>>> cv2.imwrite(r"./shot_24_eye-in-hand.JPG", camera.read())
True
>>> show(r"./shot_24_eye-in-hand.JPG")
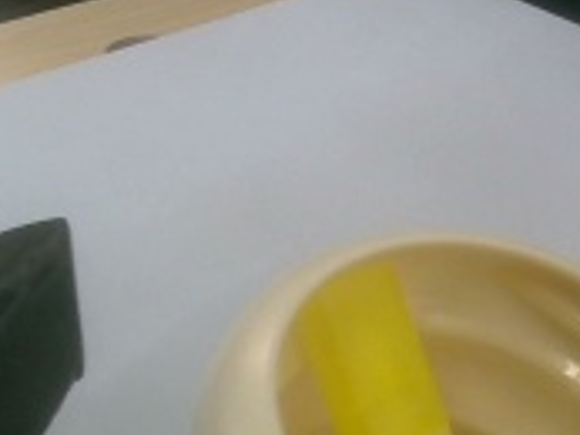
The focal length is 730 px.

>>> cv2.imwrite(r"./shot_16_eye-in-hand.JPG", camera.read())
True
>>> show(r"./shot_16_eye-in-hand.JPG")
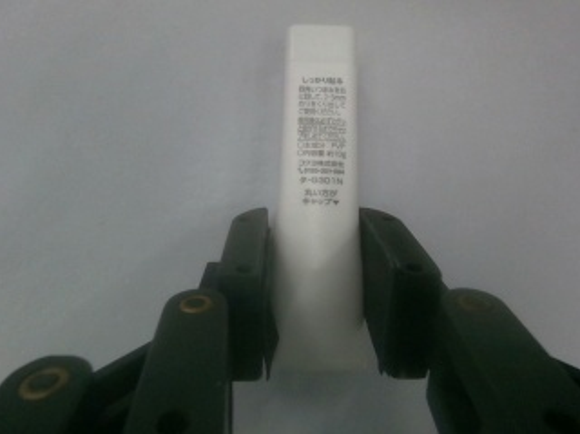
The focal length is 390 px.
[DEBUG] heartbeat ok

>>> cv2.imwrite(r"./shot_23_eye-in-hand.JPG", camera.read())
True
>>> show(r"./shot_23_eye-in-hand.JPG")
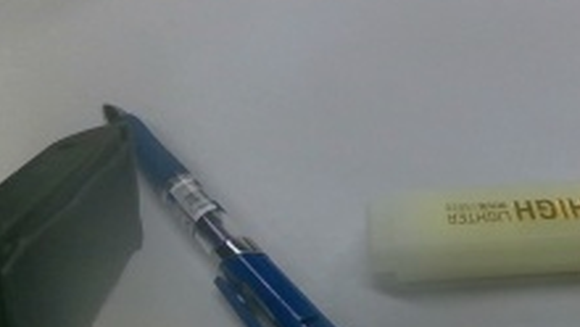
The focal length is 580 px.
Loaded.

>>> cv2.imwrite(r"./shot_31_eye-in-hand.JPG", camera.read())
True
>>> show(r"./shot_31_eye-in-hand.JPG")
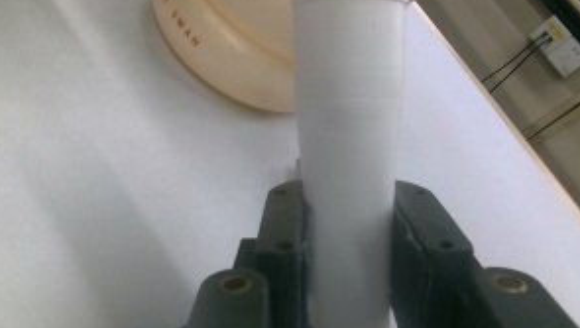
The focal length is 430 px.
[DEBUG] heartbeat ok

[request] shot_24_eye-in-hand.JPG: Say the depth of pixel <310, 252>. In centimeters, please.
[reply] The z-distance from the camera to pixel <310, 252> is 29.3 cm.
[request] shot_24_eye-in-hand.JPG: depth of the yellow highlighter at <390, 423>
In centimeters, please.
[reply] Along the camera's viewing axis, the yellow highlighter at <390, 423> is 14.6 cm out.
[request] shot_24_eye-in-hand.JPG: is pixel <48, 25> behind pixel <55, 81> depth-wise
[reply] Yes.
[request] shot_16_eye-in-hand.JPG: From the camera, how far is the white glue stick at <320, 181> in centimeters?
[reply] In camera coordinates, the white glue stick at <320, 181> has a depth of 9.8 cm.
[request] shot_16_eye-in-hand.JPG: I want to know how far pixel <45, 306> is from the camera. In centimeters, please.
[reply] Pixel <45, 306> has a depth from the camera of 12.1 cm.
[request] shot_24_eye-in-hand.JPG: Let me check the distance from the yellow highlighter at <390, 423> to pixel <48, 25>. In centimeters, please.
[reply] Measured point to point, the yellow highlighter at <390, 423> and pixel <48, 25> are 40.2 cm apart.
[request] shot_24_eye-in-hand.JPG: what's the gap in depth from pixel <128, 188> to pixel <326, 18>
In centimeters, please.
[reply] Along the optical axis, pixel <326, 18> is offset behind pixel <128, 188> by 15.1 cm.
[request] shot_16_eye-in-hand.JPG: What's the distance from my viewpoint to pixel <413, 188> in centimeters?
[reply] The z-distance from the camera to pixel <413, 188> is 13.5 cm.
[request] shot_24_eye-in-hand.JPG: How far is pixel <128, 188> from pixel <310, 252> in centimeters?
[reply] The direct distance between pixel <128, 188> and pixel <310, 252> works out to 8.4 cm.
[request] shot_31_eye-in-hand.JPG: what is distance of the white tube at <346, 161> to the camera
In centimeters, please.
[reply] The camera is separated from the white tube at <346, 161> by 8.8 cm.
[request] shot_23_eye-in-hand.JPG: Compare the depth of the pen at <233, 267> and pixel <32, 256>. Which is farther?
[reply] Of the pen at <233, 267> and pixel <32, 256>, the one farther from the camera is the pen at <233, 267>.
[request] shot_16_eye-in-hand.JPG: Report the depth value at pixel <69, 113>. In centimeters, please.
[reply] Seen from the camera, pixel <69, 113> lies at a depth of 13.2 cm.
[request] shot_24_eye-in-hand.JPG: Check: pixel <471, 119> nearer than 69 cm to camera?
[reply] Yes.
